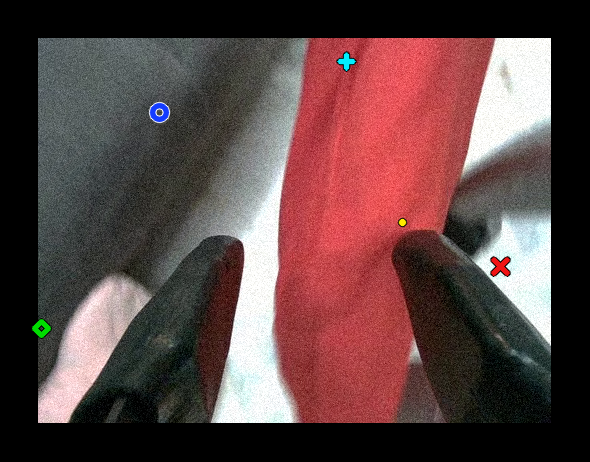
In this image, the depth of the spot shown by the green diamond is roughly 37 cm.
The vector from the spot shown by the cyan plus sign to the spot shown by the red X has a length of 75 cm.
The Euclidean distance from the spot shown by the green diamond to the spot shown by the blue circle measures 30 cm.
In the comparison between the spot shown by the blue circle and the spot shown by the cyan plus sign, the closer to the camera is the spot shown by the cyan plus sign.
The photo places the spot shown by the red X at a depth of 70 cm.
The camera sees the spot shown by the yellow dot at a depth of 11 cm.
